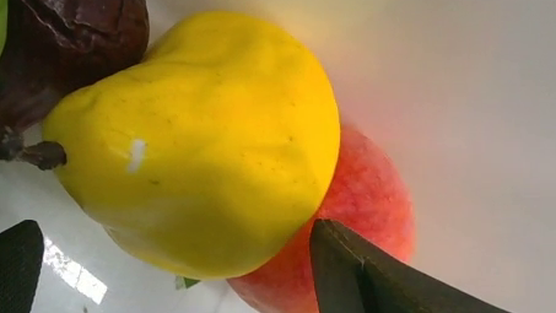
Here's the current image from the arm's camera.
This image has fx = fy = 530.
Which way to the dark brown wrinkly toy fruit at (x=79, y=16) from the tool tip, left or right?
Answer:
Left, that's it.
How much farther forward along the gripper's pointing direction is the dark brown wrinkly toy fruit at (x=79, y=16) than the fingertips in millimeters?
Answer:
Approx. 19mm.
